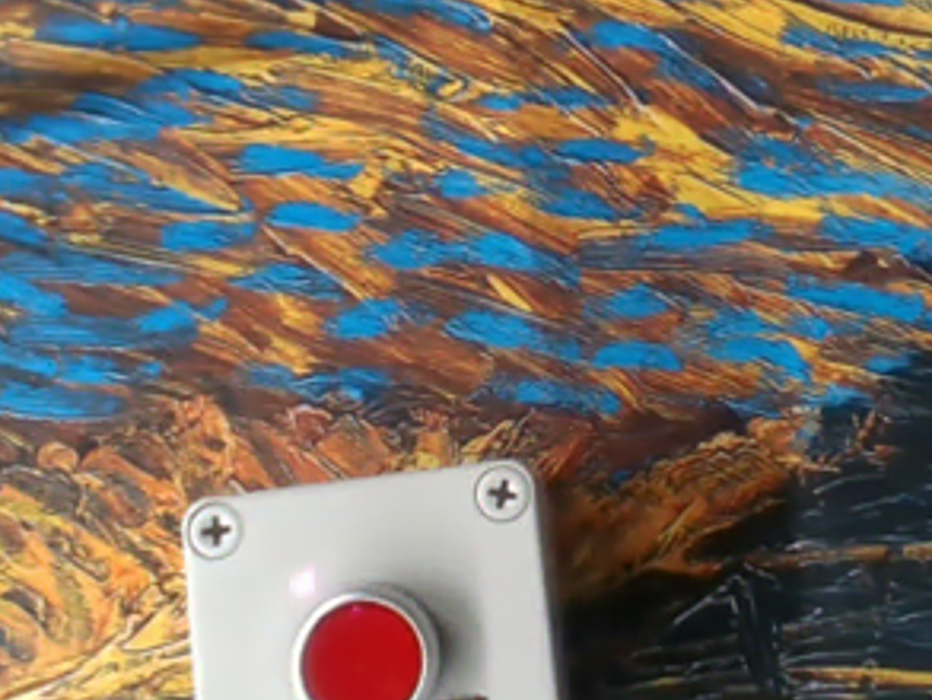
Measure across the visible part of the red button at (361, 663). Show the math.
Physical size ≈ 2.6 cm
Edge pixels: (297, 663), (427, 663)
Apparent size = 427 − 297 = 130 px
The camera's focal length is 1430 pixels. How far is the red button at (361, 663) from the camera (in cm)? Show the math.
Depth = focal length × physical size / apparent size = 1430 × 2.6 / 130 = 28.6 cm
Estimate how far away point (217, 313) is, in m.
0.39
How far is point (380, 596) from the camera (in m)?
0.29
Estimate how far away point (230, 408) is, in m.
0.38
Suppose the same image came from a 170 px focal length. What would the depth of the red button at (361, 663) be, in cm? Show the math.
Depth = focal length × physical size / apparent size = 170 × 2.6 / 130 = 3.4 cm
